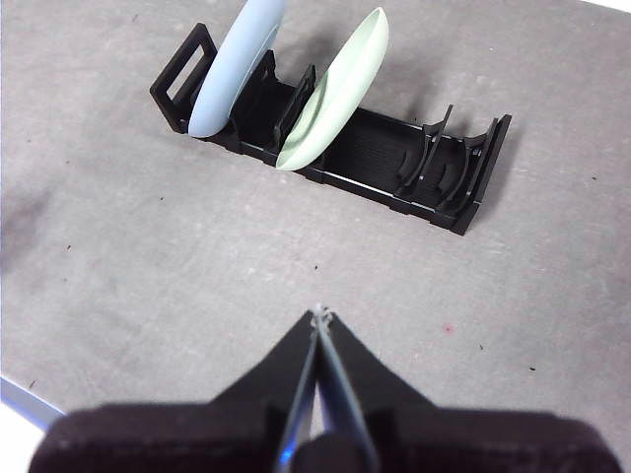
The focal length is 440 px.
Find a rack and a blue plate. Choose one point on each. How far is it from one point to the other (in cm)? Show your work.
Rack: pixel (394, 148), depth ≈ 56.1 cm
Blue plate: pixel (232, 69), depth ≈ 43.4 cm
Offset across the image ≈ 18.6 cm
Depth offset = 56.1 - 43.4 = 12.7 cm
Straight-line distance = √(offset across the image² + depth offset²) = √(18.6² + 12.7²) = 22.5 cm
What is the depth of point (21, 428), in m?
0.47
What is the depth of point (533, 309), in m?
0.48
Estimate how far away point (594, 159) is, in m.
0.55
